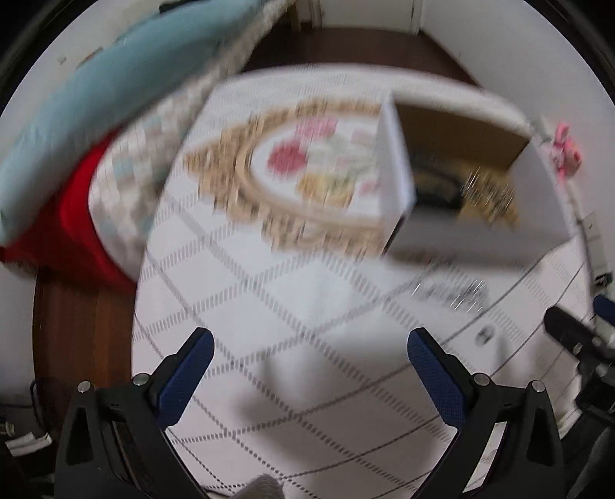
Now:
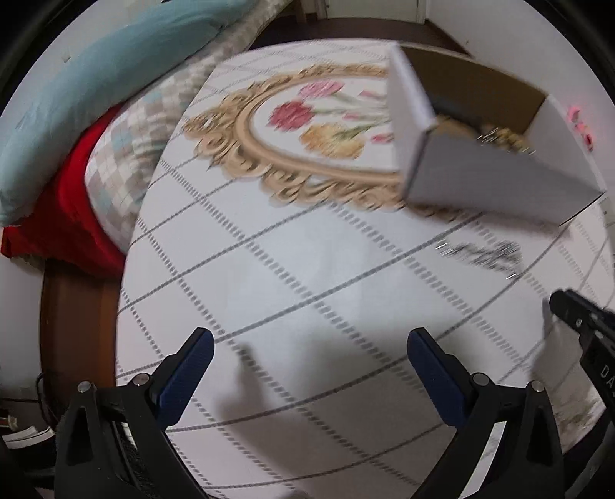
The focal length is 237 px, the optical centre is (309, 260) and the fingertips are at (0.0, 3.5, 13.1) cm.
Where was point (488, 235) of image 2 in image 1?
[459, 275]
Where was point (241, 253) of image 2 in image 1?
[244, 290]
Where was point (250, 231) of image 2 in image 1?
[252, 271]
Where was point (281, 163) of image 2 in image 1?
[278, 207]
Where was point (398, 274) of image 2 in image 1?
[378, 312]
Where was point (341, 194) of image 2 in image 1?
[332, 241]
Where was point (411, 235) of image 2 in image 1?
[391, 278]
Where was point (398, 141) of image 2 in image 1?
[383, 190]
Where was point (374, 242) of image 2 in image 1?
[358, 286]
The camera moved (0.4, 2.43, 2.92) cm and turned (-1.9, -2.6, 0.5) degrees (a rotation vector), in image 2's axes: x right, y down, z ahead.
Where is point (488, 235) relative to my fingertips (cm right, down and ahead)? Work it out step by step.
In image 1: (459, 275)
Lens distortion: too large to triangulate
Depth ≈ 13.6 cm
Right of the camera ≈ 13.2 cm
Down from the camera ≈ -1.8 cm
From the fingertips = (right, down, depth) − fingertips = (13.2, -1.8, 13.6) − (0.0, 3.5, 13.1) = (13.2, -5.3, 0.5) cm
Is that point where the fingertips would close? no
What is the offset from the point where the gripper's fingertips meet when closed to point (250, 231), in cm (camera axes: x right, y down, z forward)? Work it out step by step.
In image 1: (252, 271)
Lens distortion: small
With the camera's turn undone = (252, 271) rotated by (1.9, 2.6, -0.5) degrees = (263, 264)
Parallax in y = 264 − 231 = 33 px
Pixels from centre = 264 − 260 = 4 px
Depth = (focal length × move down − pixels from centre × move ahead) / parallax = (237 × 2.43 − 4 × 2.92) / 33 = (575.91 − 11.68) / 33 = 564.23 / 33 = 17.1 cm
Right of the camera = (x − centre x) × depth / focal length = (250 − 309) × 17.1 / 237 = -4.3 cm
Down from the camera = (y − centre y) × depth / focal length = (231 − 260) × 17.1 / 237 = -2.1 cm
From the fingertips = (right, down, depth) − fingertips = (-4.3, -2.1, 17.1) − (0.0, 3.5, 13.1) = (-4.3, -5.6, 4.0) cm
Is that point where the fingertips would close? no
